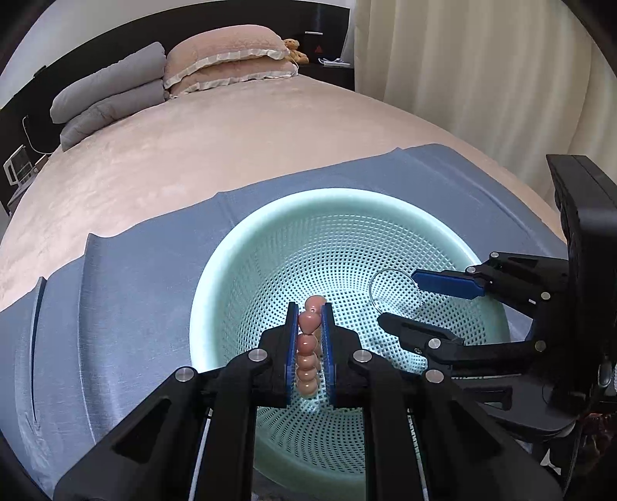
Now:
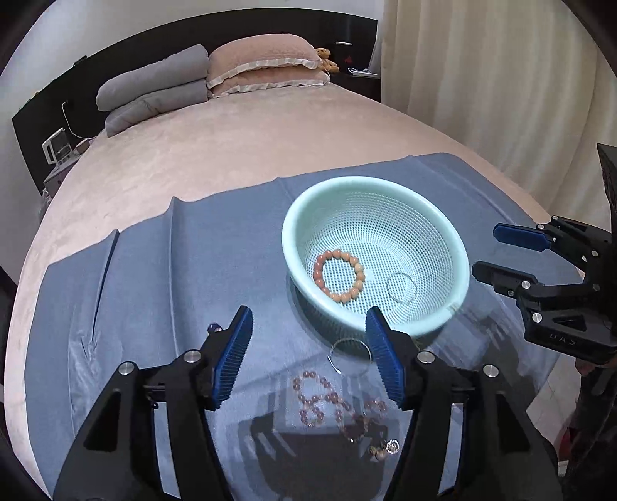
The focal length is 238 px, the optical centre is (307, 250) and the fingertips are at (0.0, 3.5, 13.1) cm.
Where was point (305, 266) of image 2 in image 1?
[247, 340]
